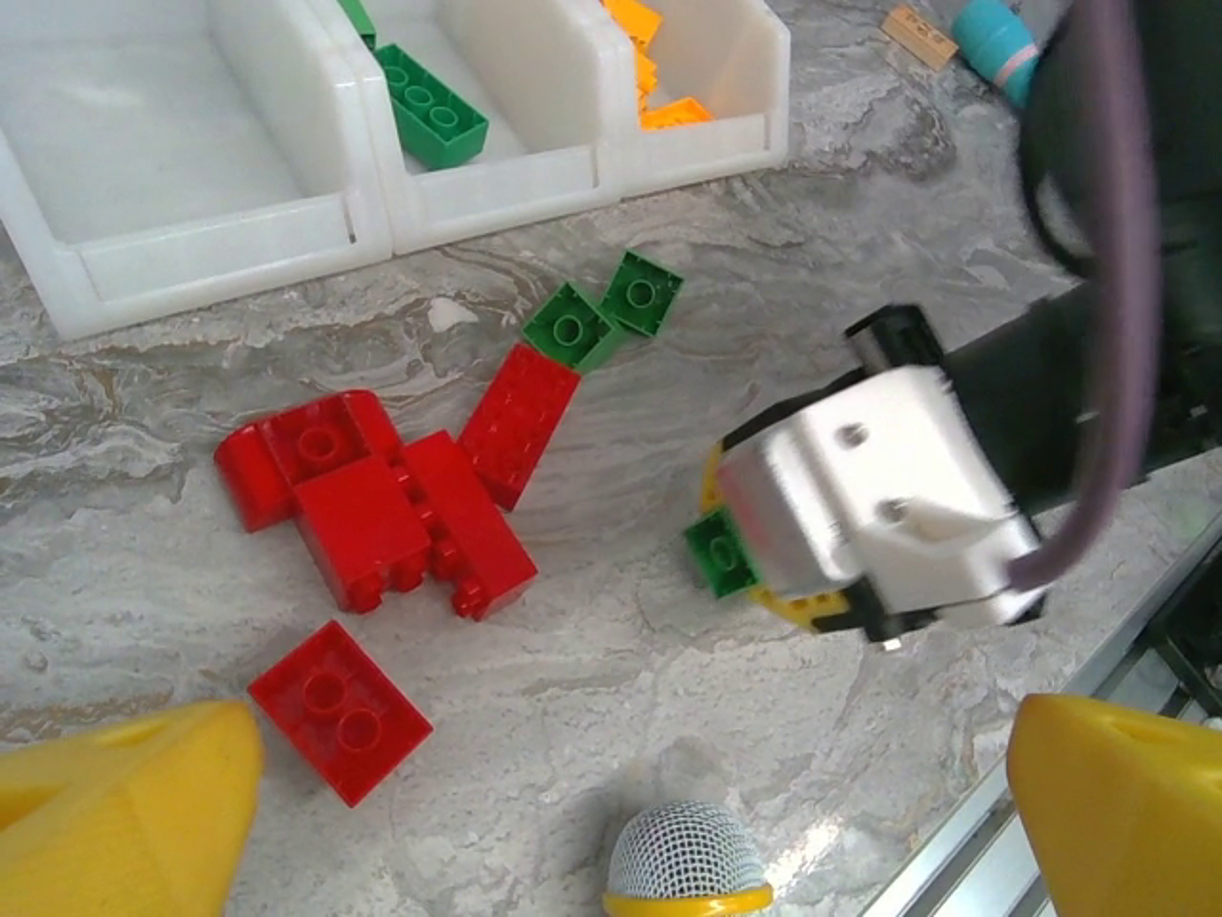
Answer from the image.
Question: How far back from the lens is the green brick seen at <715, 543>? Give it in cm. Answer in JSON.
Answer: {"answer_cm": 28.8}

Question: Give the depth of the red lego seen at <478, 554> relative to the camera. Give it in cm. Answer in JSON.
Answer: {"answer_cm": 25.6}

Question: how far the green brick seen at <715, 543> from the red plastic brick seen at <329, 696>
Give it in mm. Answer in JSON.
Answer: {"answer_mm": 145}

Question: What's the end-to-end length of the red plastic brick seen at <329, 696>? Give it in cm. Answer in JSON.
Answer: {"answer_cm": 4.8}

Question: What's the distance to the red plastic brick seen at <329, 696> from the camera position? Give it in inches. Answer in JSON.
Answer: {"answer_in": 9.1}

